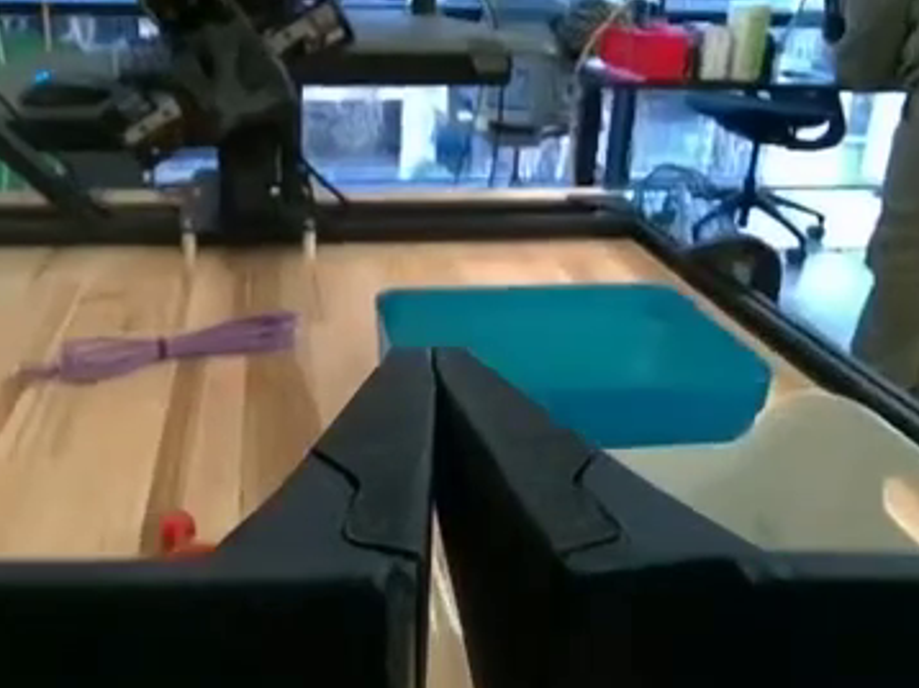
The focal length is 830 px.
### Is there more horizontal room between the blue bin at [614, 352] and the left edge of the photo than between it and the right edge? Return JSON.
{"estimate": "yes"}

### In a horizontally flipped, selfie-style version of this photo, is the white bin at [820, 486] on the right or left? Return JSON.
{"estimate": "left"}

